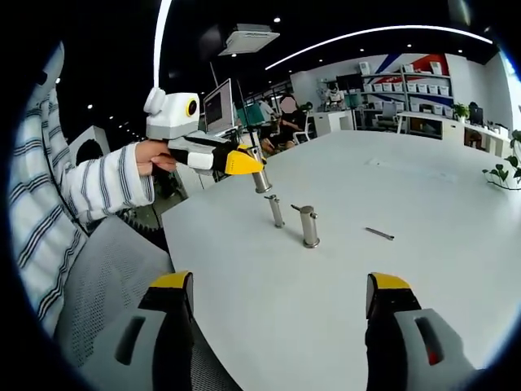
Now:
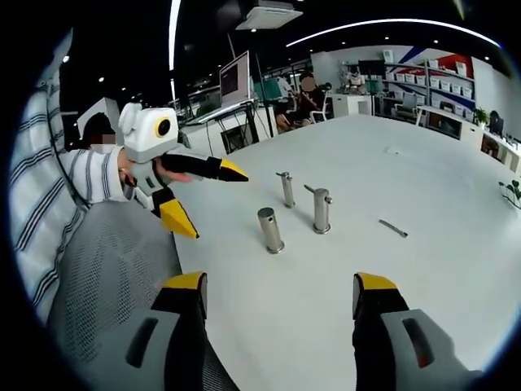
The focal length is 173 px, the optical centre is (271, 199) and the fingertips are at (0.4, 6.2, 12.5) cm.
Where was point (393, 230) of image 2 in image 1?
[380, 235]
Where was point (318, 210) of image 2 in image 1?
[306, 226]
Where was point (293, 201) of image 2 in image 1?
[282, 221]
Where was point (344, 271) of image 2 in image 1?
[336, 279]
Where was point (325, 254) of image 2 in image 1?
[315, 266]
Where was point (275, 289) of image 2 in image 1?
[270, 301]
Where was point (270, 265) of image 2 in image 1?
[262, 280]
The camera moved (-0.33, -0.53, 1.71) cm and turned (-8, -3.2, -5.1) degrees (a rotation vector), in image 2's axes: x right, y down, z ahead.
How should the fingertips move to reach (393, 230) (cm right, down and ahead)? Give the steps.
Match in image 1: (380, 235)
Lens distortion: too large to triangulate
Estimated depth ≈ 20.7 cm
Right of the camera ≈ 18.2 cm
Down from the camera ≈ 4.7 cm
From the fingertips = (right, down, depth) - fingertips = (18.2, 4.7, 20.7) - (0.4, 6.2, 12.5) = (17.8, -1.5, 8.2) cm
Between the fingers? no
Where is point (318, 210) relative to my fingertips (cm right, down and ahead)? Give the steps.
Match in image 1: (306, 226)
Lens distortion: small
With the camera's turn undone = (306, 226) rotated by (8, 3.2, 5.1) degrees = (314, 205)
Parallax in y = 205 - 210 = -5 px, too small to triangulate
Estimated depth ≈ 22.0 cm
Right of the camera ≈ 6.2 cm
Down from the camera ≈ 1.5 cm
From the fingertips = (right, down, depth) - fingertips = (6.2, 1.5, 22.0) - (0.4, 6.2, 12.5) = (5.8, -4.7, 9.5) cm
Between the fingers? no
